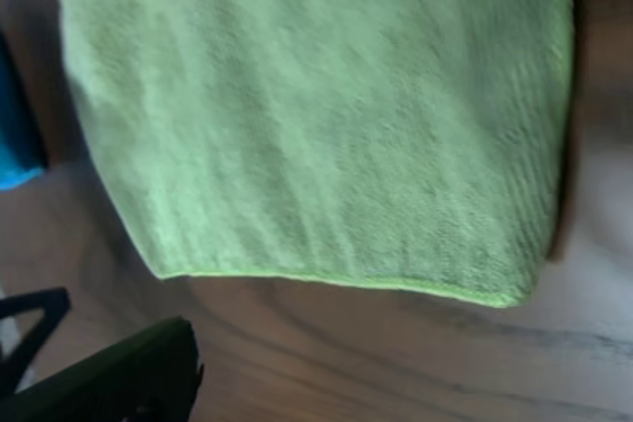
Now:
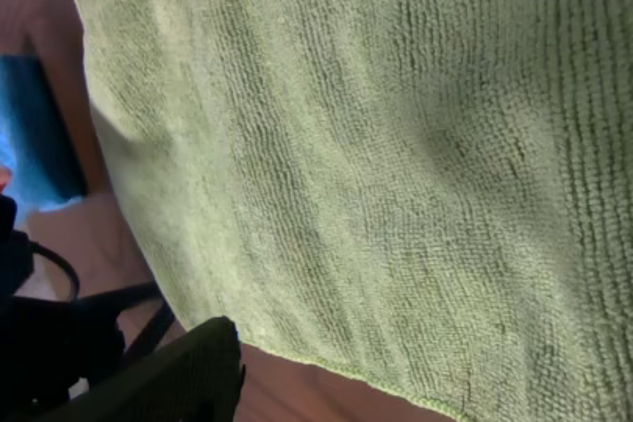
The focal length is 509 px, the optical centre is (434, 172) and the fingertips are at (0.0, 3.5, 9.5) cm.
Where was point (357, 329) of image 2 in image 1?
[311, 230]
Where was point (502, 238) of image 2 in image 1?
[429, 112]
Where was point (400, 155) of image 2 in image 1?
[348, 62]
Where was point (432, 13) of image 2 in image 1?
out of view
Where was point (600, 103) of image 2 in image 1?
out of view
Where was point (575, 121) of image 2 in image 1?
out of view
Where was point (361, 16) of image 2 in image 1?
out of view
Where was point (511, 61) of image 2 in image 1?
out of view
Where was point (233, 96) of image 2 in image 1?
[208, 30]
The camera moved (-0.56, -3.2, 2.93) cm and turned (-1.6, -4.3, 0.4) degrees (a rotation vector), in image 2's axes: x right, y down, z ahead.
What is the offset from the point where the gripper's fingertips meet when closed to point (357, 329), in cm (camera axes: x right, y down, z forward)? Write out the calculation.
In image 1: (311, 230)
Lens distortion: small
Corrected for the turn = (311, 230) rotated by (1.6, 4.3, -0.4) degrees = (351, 216)
Parallax in y = 216 − 329 = -113 px
Pixels from centre = 216 − 172 = 44 px
Depth = (focal length × move down − pixels from centre × move ahead) ÷ parallax = (509 × (-3.2) − 44 × 2.93) ÷ (-113) = (-1628.8 − 128.92) ÷ (-113) = -1757.72 ÷ (-113) = 15.6 cm
Right of the camera = (x − centre x) × depth ÷ focal length = (357 − 434) × 15.6 ÷ 509 = -2.4 cm
Down from the camera = (y − centre y) × depth ÷ focal length = (329 − 172) × 15.6 ÷ 509 = 4.8 cm
From the fingertips = (right, down, depth) − fingertips = (-2.4, 4.8, 15.6) − (0.0, 3.5, 9.5) = (-2.4, 1.3, 6.1) cm
Between the fingers? no
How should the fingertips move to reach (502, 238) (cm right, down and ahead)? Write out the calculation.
In image 1: (429, 112)
Lens distortion: small
Corrected for the turn = (429, 112) rotated by (1.6, 4.3, -0.4) degrees = (467, 97)
Parallax in y = 97 − 238 = -141 px
Pixels from centre = 97 − 172 = -75 px
Depth = (focal length × move down − pixels from centre × move ahead) ÷ parallax = (509 × (-3.2) − (-75) × 2.93) ÷ (-141) = (-1628.8 − (-219.75)) ÷ (-141) = -1409.05 ÷ (-141) = 10.0 cm
Right of the camera = (x − centre x) × depth ÷ focal length = (502 − 434) × 10.0 ÷ 509 = 1.3 cm
Down from the camera = (y − centre y) × depth ÷ focal length = (238 − 172) × 10.0 ÷ 509 = 1.3 cm
From the fingertips = (right, down, depth) − fingertips = (1.3, 1.3, 10.0) − (0.0, 3.5, 9.5) = (1.3, -2.2, 0.5) cm
Between the fingers? maybe
